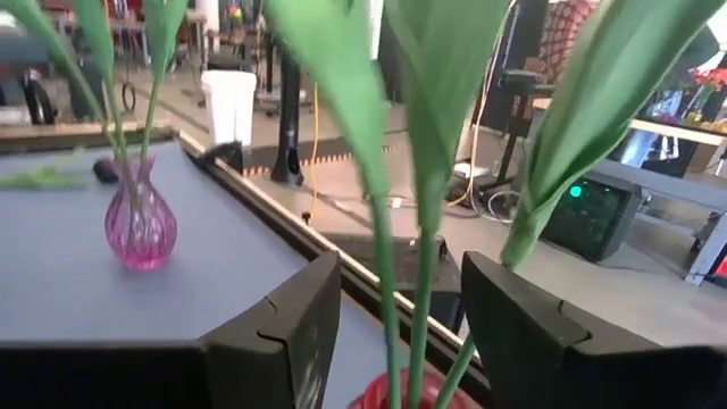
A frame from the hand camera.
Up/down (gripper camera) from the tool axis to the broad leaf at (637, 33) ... up
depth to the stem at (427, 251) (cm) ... 11
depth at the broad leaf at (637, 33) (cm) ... 9
